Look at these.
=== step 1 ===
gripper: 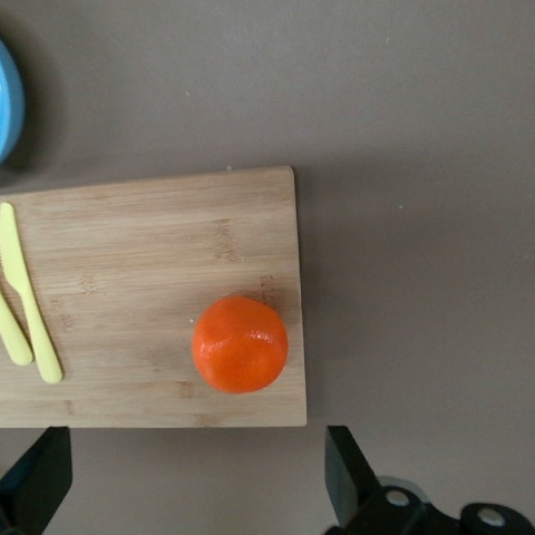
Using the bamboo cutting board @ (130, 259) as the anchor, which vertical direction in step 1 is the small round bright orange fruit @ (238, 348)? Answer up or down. Down
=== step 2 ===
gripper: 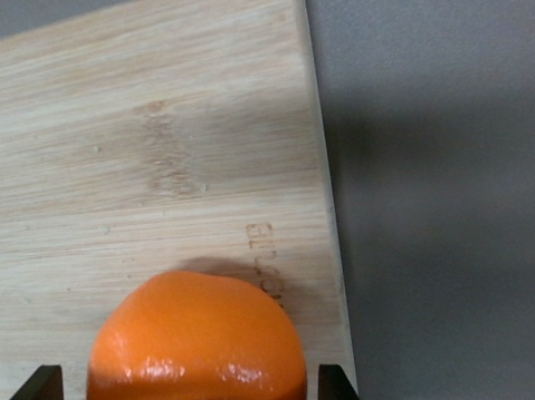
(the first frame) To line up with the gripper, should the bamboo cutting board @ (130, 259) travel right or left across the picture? Right
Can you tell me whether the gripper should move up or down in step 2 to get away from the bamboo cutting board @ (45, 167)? Down
